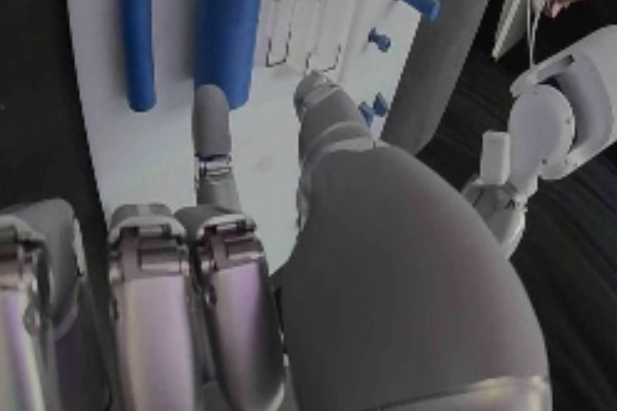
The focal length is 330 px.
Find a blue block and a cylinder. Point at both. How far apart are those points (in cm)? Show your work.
Blue block: pixel (227, 31), depth ≈ 15.5 cm
Cylinder: pixel (138, 46), depth ≈ 14.0 cm
Difference across the image ≈ 4.1 cm
Depth difference = 15.5 - 14.0 = 1.5 cm
Straight-line distance = √(difference across the image² + depth difference²) = √(4.1² + 1.5²) = 4.4 cm
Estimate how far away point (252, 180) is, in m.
0.28
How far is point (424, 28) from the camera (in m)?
0.42
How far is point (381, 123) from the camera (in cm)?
45.6
